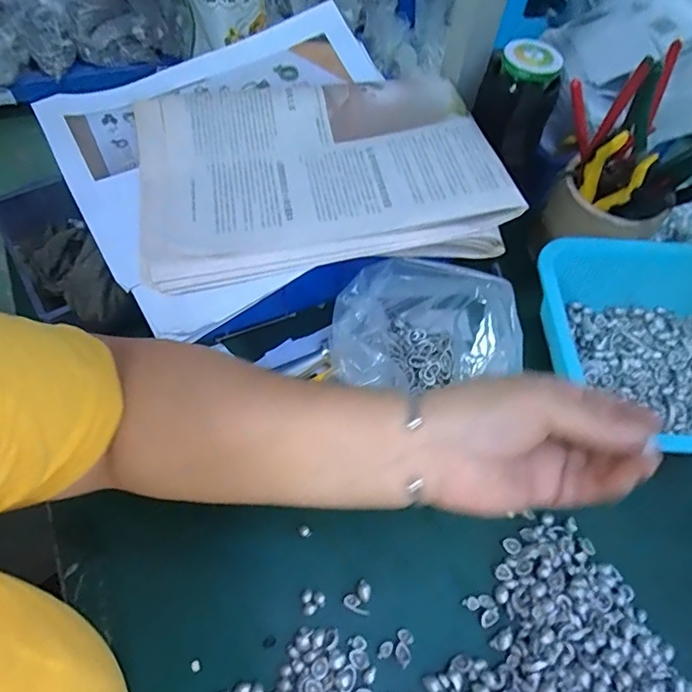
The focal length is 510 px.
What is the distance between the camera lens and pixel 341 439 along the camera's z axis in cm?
25.6

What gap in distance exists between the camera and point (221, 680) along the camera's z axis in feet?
1.041

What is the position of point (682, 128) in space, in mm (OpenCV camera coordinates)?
(339, -219, 516)

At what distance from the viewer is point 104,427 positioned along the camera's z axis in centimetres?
25.4

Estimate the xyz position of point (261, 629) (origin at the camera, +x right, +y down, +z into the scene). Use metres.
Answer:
(-0.055, 0.185, 0.334)

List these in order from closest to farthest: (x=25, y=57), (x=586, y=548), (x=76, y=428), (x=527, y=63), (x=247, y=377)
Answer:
(x=76, y=428) → (x=247, y=377) → (x=586, y=548) → (x=527, y=63) → (x=25, y=57)

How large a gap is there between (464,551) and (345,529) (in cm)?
8.7

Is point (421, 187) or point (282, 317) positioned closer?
point (421, 187)

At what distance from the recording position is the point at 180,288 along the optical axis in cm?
35.8

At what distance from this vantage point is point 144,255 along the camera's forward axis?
374mm

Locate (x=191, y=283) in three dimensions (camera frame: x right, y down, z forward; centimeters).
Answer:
(-10.8, -4.4, 36.0)

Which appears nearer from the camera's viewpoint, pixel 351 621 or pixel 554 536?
pixel 351 621

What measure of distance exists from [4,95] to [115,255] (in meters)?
1.872

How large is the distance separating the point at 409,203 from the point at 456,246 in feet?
0.163

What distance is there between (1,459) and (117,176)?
0.952ft

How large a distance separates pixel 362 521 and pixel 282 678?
110 millimetres

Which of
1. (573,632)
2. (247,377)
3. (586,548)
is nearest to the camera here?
(247,377)

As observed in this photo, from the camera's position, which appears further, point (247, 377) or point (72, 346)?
point (247, 377)

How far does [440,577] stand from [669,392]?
10.40 inches

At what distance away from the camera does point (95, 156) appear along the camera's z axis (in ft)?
1.393

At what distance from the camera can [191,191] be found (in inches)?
15.73

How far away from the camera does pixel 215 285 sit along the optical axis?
1.184ft

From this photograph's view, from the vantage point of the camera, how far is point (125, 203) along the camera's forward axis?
0.408 m
